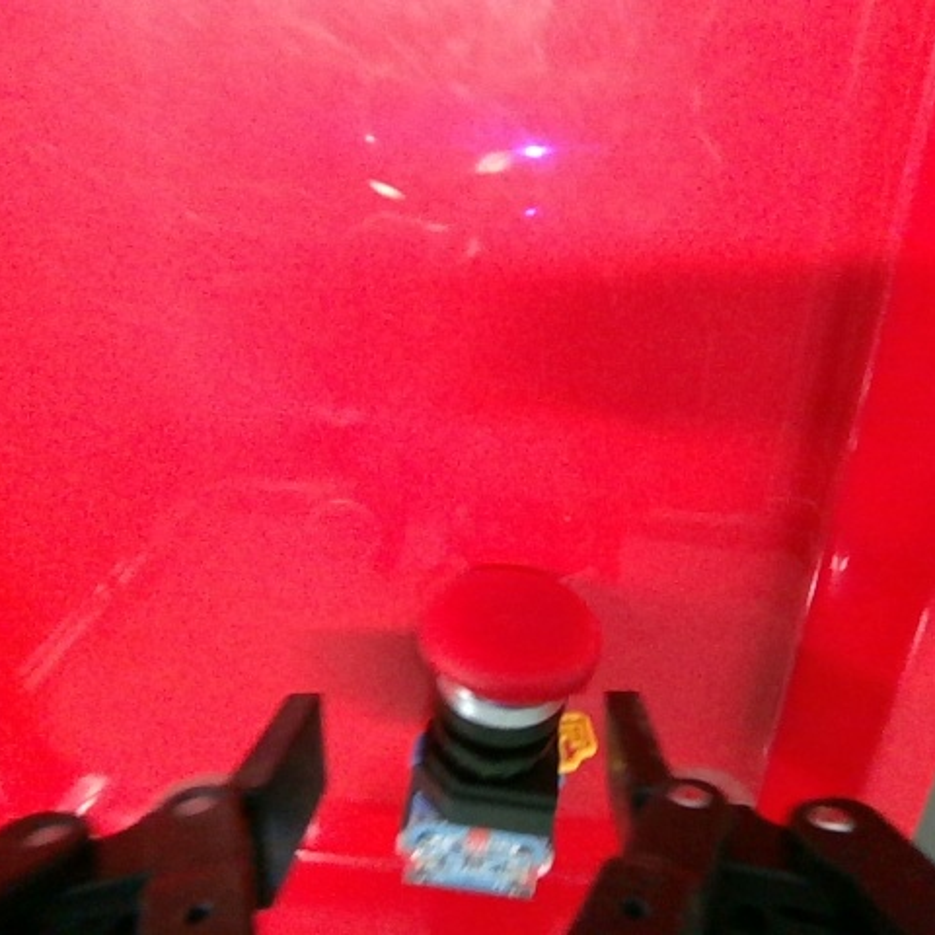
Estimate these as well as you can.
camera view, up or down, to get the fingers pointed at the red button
up
